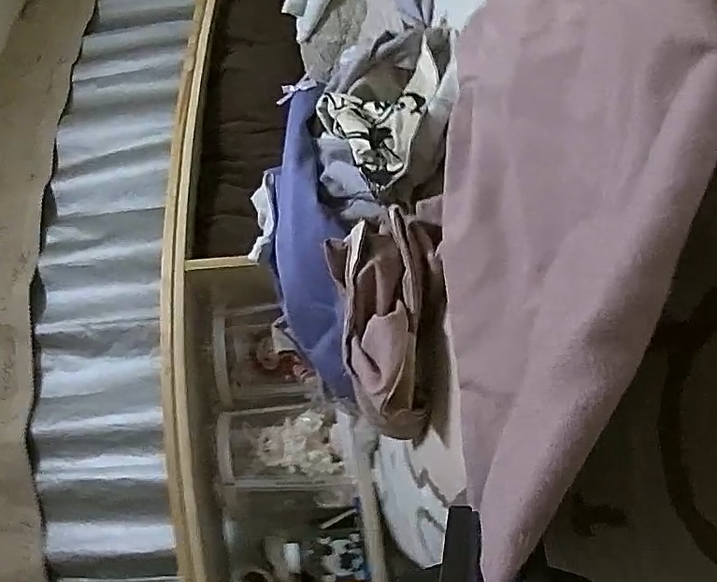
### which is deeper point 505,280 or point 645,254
point 505,280

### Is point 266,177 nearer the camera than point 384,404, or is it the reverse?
point 384,404

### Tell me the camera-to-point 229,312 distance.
~92.9 cm

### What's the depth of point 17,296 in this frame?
~110.2 cm

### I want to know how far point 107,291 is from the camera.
~114.5 cm

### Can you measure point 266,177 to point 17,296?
~70.7 cm

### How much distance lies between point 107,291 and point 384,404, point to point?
~93.2 cm

